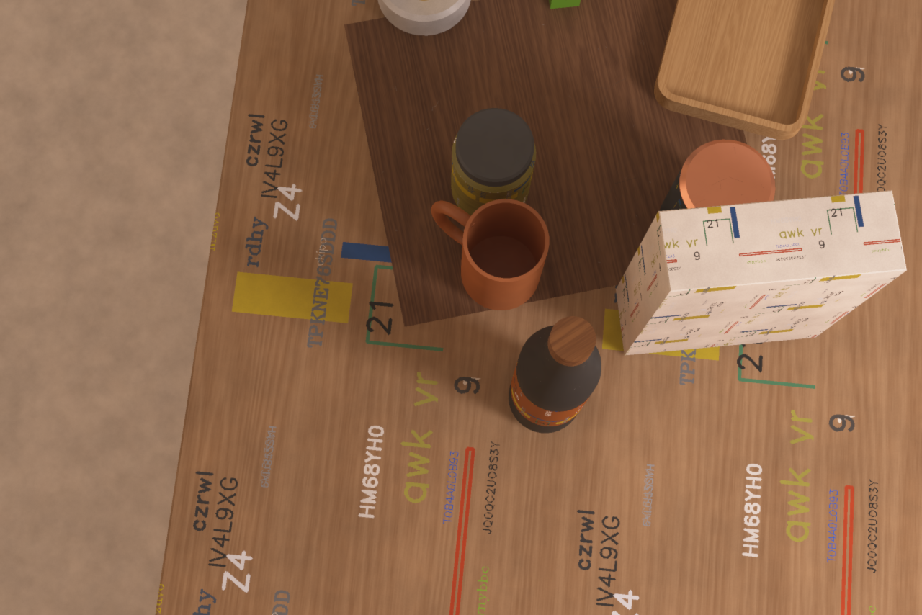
The segment joining the bottle at <555, 375> and the box at <757, 271> has a length of fifteen centimetres.
The segment joining the jar at <492, 159> and pixel <621, 60> has a length of twenty-one centimetres.
The segment joining pixel <529, 286> and the mug at <498, 250> has a length of seven centimetres.
The segment joining pixel <718, 55> and pixel <5, 584> has a length of one hundred twenty-seven centimetres.
